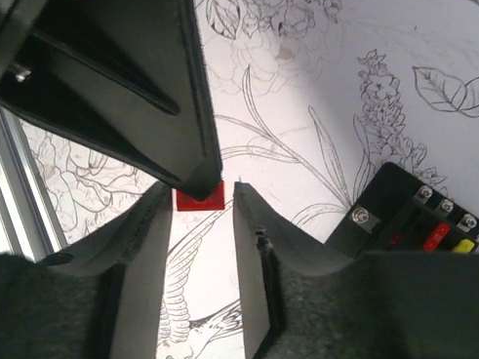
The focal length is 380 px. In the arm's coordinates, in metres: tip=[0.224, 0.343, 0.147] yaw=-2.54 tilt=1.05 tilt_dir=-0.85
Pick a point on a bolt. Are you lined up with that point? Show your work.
Bolt: at (359, 215)
Going straight down, the gripper lands at: (193, 190)
Offset right in the picture ≈ 0.080 m
Offset up in the picture ≈ -0.012 m
Picture right, in the arm's axes = (cos(yaw), sin(yaw)) = (cos(-2.54), sin(-2.54)) = (-0.824, -0.566)
Picture up, in the arm's axes = (-sin(yaw), cos(yaw)) = (0.566, -0.824)
Move = offset right * picture right + offset up * picture up = 0.080 * (-0.824, -0.566) + (-0.012) * (0.566, -0.824) = (-0.073, -0.035) m
Target = tip + move = (0.224, 0.343) + (-0.073, -0.035) = (0.151, 0.308) m
Distance to move = sqrt((-0.073)^2 + (-0.035)^2) = 0.081 m
Lined up (within 0.02 m)? 0.081 >= 0.02, so no
